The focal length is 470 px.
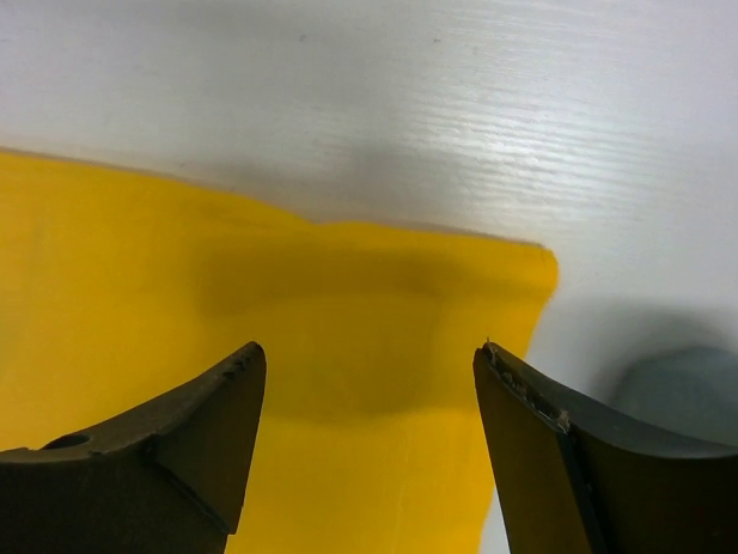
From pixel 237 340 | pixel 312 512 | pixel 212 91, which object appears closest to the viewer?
pixel 212 91

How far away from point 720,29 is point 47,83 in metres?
0.220

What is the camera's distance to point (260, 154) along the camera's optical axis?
0.532 feet

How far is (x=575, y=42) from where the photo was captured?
0.150m

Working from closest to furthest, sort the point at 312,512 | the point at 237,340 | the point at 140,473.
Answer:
the point at 140,473
the point at 237,340
the point at 312,512

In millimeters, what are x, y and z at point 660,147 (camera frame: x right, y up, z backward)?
(100, 44, -159)

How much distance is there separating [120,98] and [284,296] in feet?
0.283

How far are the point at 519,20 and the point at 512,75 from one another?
0.054 ft

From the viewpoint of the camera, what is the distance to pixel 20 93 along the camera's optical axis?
0.158 meters

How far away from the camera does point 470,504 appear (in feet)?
0.667

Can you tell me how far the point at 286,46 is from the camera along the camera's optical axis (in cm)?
15.2

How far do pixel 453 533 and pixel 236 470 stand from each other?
0.133m

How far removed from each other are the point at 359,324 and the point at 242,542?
11.9 centimetres

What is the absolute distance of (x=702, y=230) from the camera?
167 mm

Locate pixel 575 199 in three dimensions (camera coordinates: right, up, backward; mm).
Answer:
(73, 27, -164)

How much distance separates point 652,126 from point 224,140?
145 mm

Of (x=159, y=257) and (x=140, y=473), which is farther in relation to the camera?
(x=159, y=257)

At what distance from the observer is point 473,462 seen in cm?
19.8

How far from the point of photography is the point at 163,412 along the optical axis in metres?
0.090

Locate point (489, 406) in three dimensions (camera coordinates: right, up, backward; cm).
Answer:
(3.4, -3.6, -13.1)

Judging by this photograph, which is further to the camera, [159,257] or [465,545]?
[465,545]

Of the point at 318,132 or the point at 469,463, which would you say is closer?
the point at 318,132

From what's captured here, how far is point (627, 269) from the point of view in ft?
0.563
